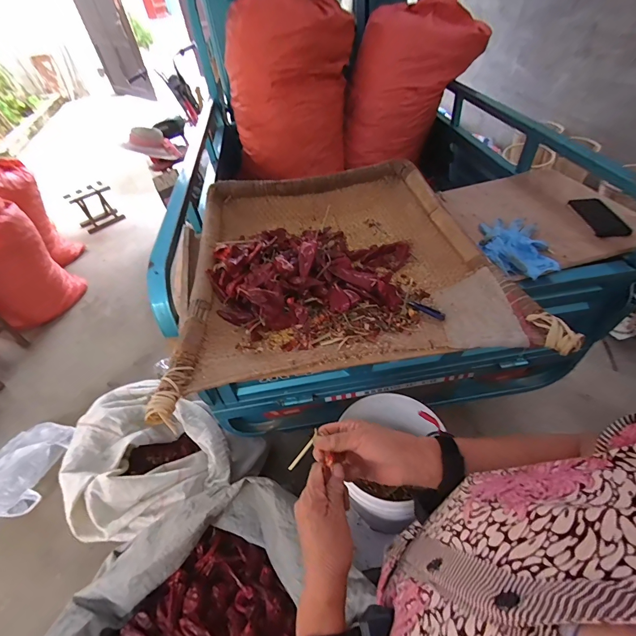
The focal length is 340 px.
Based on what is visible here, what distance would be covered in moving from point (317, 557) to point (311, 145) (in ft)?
5.060

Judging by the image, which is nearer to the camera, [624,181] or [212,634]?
[212,634]

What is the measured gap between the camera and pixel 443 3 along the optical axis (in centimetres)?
139.3

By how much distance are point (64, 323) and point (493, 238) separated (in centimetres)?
246.1

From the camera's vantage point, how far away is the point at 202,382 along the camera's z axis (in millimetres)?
551

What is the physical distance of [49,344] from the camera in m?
2.071

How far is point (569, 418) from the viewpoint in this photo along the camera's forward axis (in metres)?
1.499

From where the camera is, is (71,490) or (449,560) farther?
(71,490)

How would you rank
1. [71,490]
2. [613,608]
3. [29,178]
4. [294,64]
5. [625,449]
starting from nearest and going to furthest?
1. [613,608]
2. [625,449]
3. [71,490]
4. [294,64]
5. [29,178]

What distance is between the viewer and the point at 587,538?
0.206 metres

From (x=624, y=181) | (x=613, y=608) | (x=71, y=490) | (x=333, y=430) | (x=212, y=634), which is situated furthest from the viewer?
(x=71, y=490)

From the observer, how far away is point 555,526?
0.739 feet

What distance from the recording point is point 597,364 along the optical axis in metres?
1.626

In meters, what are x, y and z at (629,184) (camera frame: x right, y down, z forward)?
(0.753, -0.322, 0.831)

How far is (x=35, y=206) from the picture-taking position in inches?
87.44

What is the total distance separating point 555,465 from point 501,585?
140 mm

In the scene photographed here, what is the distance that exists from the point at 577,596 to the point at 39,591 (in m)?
1.727

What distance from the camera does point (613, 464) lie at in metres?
0.269

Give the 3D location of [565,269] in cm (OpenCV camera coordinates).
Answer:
(58.7, -11.5, 81.4)

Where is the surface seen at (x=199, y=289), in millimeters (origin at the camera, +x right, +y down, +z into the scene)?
(-241, -58, 697)

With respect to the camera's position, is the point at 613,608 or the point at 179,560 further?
the point at 179,560

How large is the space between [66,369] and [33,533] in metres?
0.843

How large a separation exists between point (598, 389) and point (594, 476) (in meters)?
1.719
